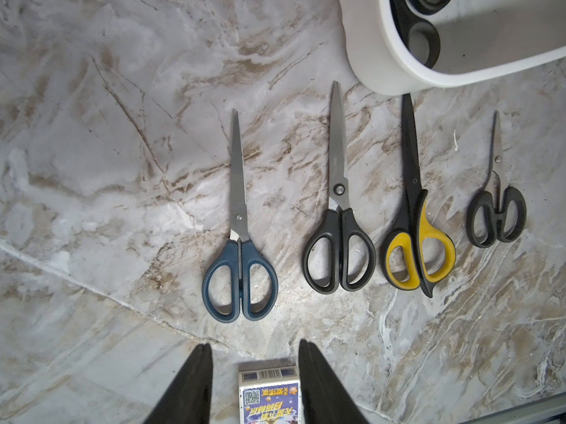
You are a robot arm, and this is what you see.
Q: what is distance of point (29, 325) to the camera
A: Roughly 175 mm from the viewpoint.
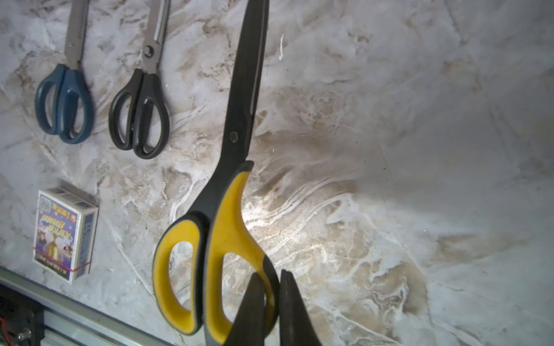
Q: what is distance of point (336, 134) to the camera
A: Roughly 156 mm from the viewpoint.
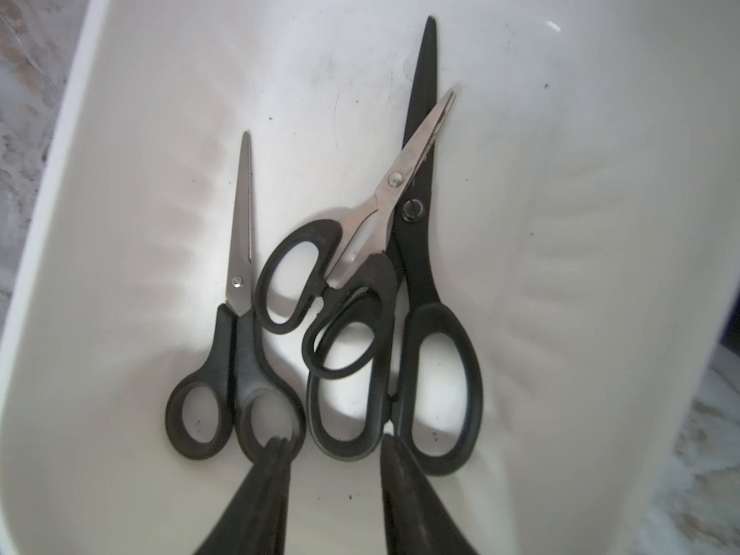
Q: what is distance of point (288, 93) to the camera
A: Roughly 137 mm from the viewpoint.
